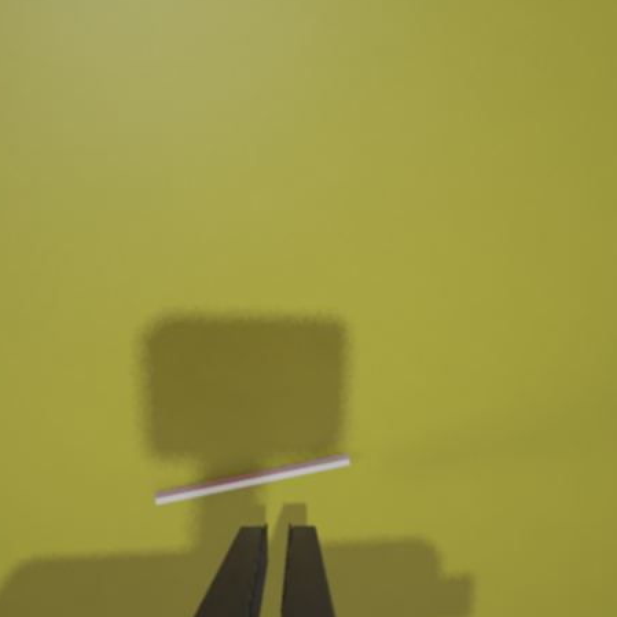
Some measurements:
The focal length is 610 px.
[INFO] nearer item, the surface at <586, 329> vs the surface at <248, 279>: the surface at <248, 279>
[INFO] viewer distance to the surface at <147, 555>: 19 cm
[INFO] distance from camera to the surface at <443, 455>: 21 cm
